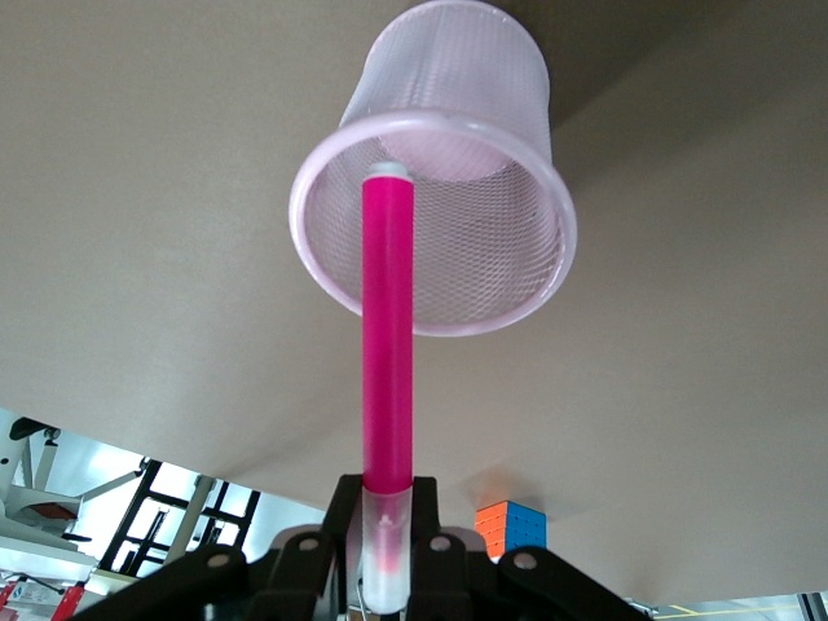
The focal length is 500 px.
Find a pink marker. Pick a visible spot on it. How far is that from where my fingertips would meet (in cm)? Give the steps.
Where the fingertips would meet: pixel (386, 505), depth ≈ 16.4 cm
Pink marker: pixel (386, 188), depth ≈ 13.3 cm
Forward = object depth - fingertip depth = 13.3 - 16.4 = -3.1 cm
Right of the fingertips ≈ 0.2 cm
Down from the fingertips ≈ -9.6 cm
Straight-line distance = √(forward² + right² + down²) = √((-3.1)² + 0.2² + (-9.6)²) = 10.1 cm
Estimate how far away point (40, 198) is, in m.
0.29
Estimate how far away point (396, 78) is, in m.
0.15
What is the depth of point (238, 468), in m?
0.61
